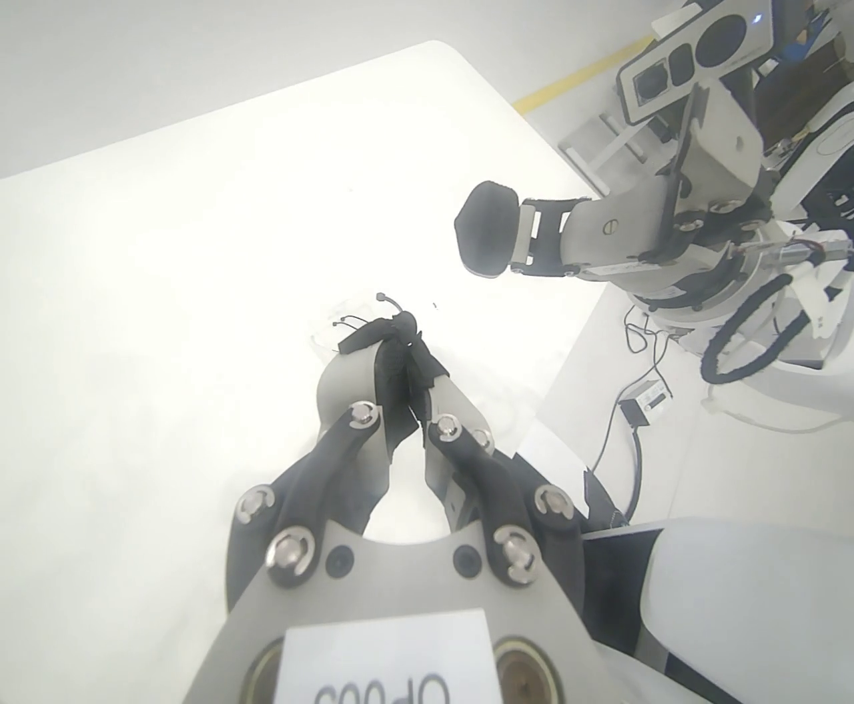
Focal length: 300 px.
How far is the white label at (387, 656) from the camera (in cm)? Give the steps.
Real size ≈ 3.4 cm
Edges: (282, 656), (492, 656)
Apparent size = 492 − 282 = 210 px
Distance = focal length × real size / apparent size = 300 × 3.4 / 210 = 4.9 cm
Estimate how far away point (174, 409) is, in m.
0.281
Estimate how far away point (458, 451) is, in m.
0.084
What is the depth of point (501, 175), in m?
0.564
